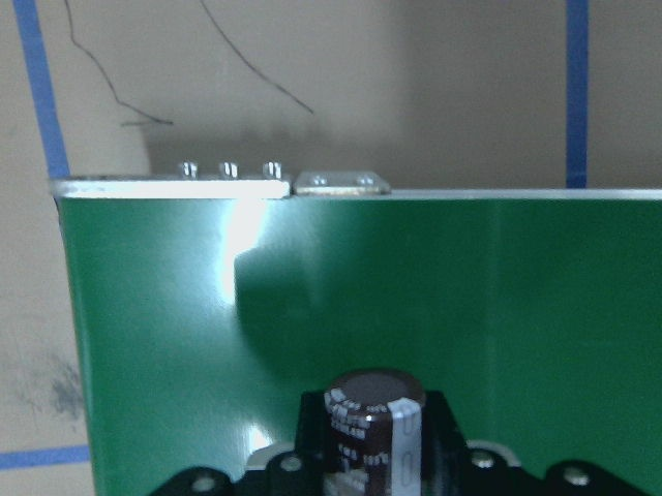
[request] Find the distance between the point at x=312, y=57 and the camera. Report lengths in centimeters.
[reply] About 21.7 cm from the camera.
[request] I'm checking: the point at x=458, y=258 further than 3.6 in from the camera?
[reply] yes
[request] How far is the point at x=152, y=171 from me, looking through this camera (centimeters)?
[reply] It's about 22.7 cm away.
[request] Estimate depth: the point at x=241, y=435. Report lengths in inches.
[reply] 7.0 in or so.
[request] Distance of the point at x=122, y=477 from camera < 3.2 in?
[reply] no
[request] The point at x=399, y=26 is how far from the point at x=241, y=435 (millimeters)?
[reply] That's roughly 185 mm.
